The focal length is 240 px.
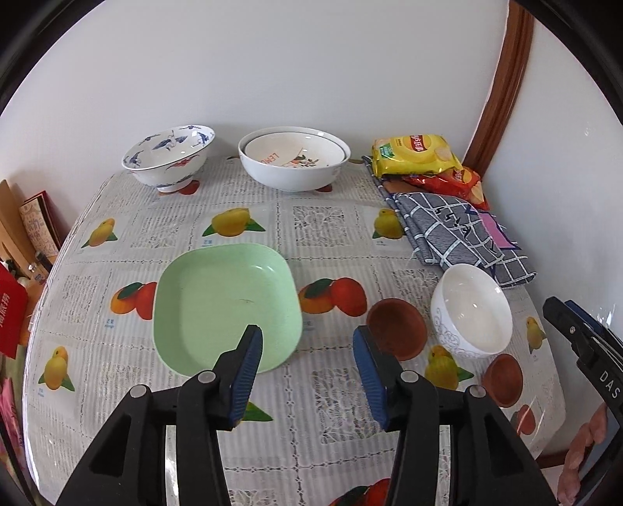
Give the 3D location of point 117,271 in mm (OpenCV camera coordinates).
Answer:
(-266, 1, 259)

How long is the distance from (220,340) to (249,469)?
13.1 cm

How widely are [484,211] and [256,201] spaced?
1.500ft

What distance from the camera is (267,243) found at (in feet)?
1.045

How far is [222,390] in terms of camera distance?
68mm

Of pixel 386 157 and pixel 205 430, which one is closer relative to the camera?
pixel 205 430

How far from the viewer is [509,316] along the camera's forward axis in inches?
8.63

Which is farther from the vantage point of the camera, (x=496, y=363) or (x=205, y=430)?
(x=496, y=363)

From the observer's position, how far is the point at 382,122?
1.510 feet

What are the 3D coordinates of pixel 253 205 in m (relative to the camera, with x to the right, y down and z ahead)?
(-0.084, -0.102, 0.357)

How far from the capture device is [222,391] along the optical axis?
0.222ft

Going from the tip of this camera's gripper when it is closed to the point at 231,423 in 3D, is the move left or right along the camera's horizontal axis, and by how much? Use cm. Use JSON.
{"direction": "left", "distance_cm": 2.3}

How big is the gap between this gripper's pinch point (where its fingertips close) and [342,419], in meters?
0.130

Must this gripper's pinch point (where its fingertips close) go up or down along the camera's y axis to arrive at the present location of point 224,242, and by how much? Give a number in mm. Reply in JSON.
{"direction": "up", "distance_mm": 74}

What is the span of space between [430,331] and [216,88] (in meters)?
0.558

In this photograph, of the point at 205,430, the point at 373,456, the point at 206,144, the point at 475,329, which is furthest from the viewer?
the point at 206,144

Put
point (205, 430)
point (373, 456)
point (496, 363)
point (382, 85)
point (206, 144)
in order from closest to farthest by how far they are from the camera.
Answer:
point (205, 430) → point (373, 456) → point (496, 363) → point (206, 144) → point (382, 85)

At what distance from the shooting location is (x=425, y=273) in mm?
317

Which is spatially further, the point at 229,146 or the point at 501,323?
the point at 229,146

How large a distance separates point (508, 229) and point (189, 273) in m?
0.719

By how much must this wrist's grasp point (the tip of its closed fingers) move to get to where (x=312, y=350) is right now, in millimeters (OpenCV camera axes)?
(6, 47, 108)

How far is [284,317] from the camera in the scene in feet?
0.776

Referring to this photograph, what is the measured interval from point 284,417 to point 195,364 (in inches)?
3.81

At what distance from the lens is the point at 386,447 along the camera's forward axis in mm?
180

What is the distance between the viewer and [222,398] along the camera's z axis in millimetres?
65

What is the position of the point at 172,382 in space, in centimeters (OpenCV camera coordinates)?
(-13.6, 11.2, 19.5)

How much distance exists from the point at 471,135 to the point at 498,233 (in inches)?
14.03
